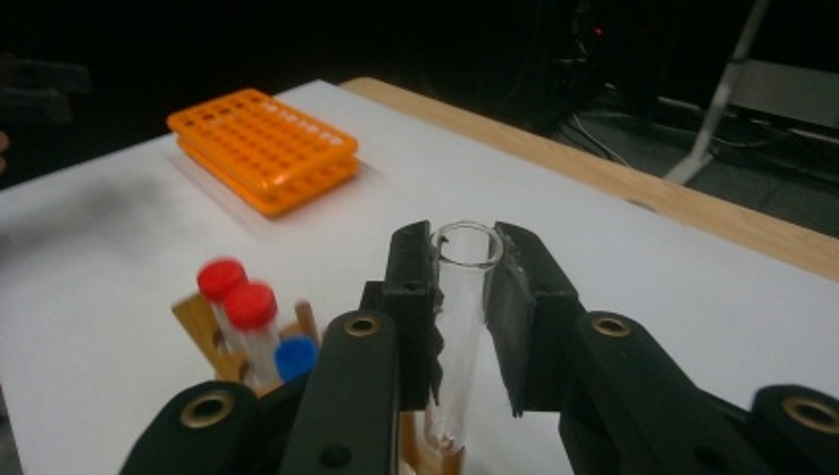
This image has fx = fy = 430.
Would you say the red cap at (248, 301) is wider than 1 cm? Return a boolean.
true
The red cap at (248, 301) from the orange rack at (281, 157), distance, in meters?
Around 0.297 m.
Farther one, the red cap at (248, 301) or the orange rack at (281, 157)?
I'd go with the orange rack.
